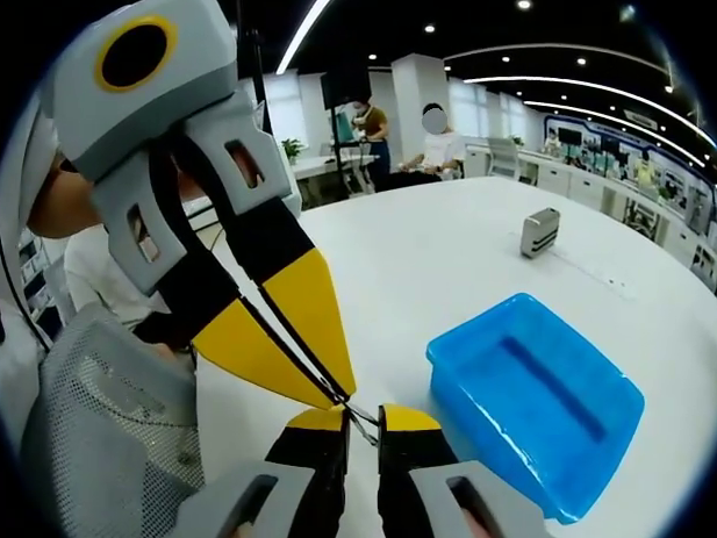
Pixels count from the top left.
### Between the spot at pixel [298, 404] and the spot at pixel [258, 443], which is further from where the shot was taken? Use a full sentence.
When the spot at pixel [258, 443] and the spot at pixel [298, 404] are compared by camera distance, the farther is the spot at pixel [298, 404].

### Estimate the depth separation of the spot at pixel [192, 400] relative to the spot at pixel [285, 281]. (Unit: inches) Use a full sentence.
Measured from the camera, the spot at pixel [192, 400] sits behind the spot at pixel [285, 281] by 4.8 inches.

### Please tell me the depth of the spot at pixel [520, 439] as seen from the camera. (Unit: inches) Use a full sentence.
In camera coordinates, the spot at pixel [520, 439] has a depth of 4.8 inches.

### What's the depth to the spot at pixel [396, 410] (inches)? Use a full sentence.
The range from the camera to the spot at pixel [396, 410] is 3.4 inches.

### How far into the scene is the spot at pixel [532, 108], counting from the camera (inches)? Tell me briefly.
The depth of the spot at pixel [532, 108] is 162.2 inches.

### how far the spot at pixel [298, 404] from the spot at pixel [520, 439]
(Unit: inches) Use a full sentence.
The spot at pixel [520, 439] lies at a distance from the spot at pixel [298, 404] of about 7.5 inches.

